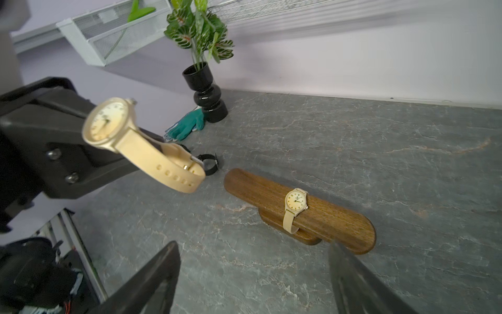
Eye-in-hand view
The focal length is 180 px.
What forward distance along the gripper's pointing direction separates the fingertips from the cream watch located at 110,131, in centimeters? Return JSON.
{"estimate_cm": 2.1}
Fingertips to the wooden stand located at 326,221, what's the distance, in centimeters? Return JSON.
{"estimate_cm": 18.4}
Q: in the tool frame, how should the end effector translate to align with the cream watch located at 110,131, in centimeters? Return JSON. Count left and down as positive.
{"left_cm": 7.3, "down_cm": -5.7}
